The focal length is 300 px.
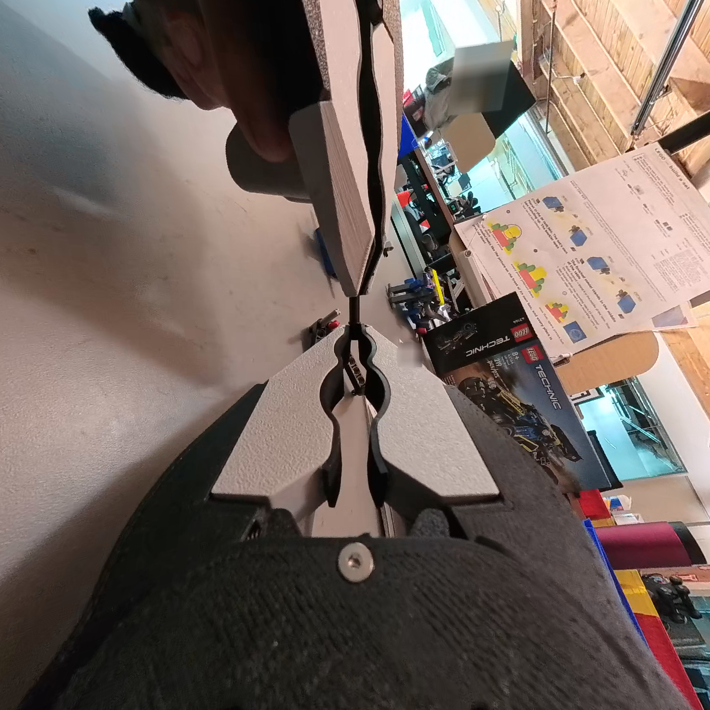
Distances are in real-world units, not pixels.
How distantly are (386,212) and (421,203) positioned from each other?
80.45 inches

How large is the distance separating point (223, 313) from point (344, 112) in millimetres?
110

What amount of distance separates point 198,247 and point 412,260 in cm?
53.4

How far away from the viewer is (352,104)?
0.097 m

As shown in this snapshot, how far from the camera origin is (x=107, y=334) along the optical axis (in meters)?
0.111

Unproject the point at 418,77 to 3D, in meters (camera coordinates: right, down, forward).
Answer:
(0.958, -4.220, 4.524)

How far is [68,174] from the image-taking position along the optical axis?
122mm

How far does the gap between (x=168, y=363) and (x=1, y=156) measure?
9.0cm

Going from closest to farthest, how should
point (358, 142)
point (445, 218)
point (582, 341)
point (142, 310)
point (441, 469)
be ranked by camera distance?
1. point (441, 469)
2. point (358, 142)
3. point (142, 310)
4. point (582, 341)
5. point (445, 218)

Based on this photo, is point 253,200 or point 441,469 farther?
point 253,200

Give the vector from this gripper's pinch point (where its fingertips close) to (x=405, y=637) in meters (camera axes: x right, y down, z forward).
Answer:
(0.007, 0.054, -0.111)

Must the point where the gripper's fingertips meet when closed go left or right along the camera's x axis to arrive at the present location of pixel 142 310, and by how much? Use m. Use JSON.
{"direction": "left", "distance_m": 0.089}

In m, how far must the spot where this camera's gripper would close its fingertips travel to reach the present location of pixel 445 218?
1.904

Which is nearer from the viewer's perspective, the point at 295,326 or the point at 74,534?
the point at 74,534

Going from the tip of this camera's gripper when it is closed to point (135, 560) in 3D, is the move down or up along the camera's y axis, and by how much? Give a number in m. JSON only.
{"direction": "down", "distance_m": 0.051}

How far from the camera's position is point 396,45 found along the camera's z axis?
12.9 centimetres

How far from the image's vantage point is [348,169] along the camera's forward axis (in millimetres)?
98

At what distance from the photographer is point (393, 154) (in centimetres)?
13.2

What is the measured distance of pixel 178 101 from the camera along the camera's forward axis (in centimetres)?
19.8

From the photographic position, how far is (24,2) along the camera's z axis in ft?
0.443

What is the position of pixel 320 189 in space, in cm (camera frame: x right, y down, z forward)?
(-1.2, -5.6, 10.1)

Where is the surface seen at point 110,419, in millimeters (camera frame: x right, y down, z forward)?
(-84, 22, 103)

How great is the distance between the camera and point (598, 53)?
4.495m

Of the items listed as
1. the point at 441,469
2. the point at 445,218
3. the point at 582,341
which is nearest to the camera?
the point at 441,469

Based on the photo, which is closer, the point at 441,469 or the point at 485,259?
the point at 441,469

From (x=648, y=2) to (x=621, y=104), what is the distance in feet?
4.068

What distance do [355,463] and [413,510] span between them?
0.142m
